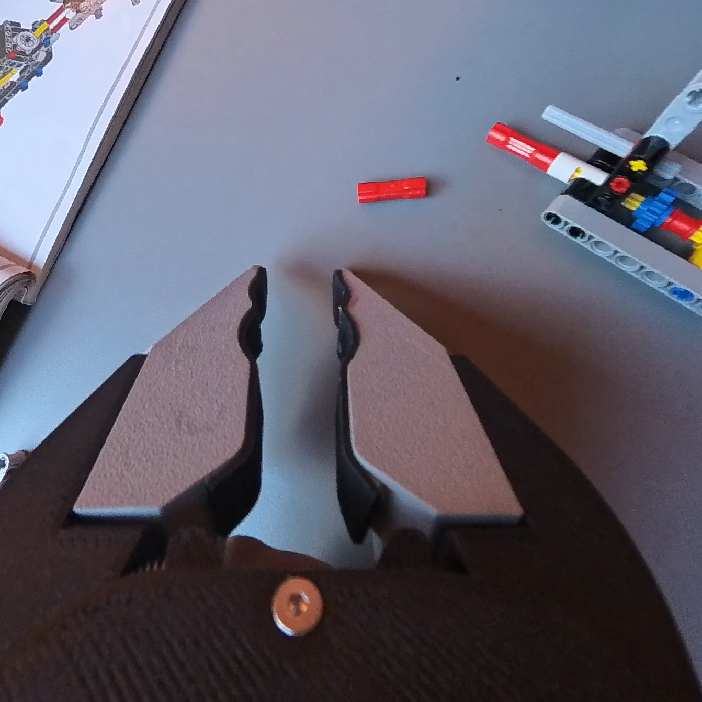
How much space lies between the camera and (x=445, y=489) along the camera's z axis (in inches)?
2.82

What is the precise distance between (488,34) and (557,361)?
12.8 cm

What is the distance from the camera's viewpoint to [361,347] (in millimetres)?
97

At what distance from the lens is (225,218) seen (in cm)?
16.2

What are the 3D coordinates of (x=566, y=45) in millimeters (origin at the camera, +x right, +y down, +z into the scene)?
(79, -114, 157)

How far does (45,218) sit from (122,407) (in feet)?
0.478

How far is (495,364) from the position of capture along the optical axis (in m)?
0.144

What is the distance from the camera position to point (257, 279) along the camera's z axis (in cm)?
11.9

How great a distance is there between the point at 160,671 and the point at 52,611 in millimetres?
18

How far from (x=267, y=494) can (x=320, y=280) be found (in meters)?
0.077

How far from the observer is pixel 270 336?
15.3cm

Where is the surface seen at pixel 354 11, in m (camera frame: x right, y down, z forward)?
(0.001, -0.147, 0.169)

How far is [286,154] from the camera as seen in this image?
0.536 ft

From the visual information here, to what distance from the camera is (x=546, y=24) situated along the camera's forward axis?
6.25 inches

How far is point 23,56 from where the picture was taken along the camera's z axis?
183 mm

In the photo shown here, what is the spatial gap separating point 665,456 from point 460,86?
142 millimetres

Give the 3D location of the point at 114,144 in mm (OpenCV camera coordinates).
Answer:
(-111, -97, 176)
